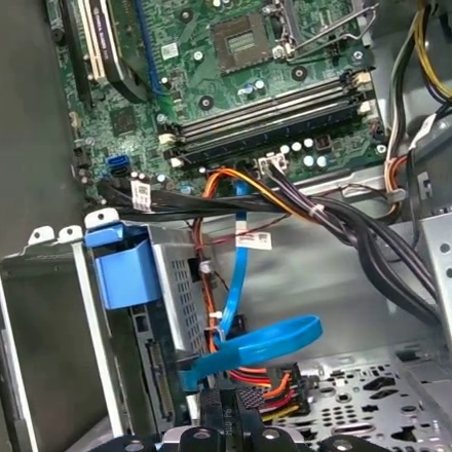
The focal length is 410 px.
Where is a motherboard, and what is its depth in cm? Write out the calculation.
Position in the image: (183, 87)
Endpoints: (67, 102), (369, 74)
Size in pixels = √((369 - 67)² + (102 - 74)²) = 303 px
Physical size ≈ 24.8 cm
Depth = focal length · physical size / size in pixels = 410 · 24.8 / 303 = 33.6 cm
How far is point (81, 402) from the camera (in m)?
0.270
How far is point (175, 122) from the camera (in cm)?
32.3
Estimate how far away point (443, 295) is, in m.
0.161
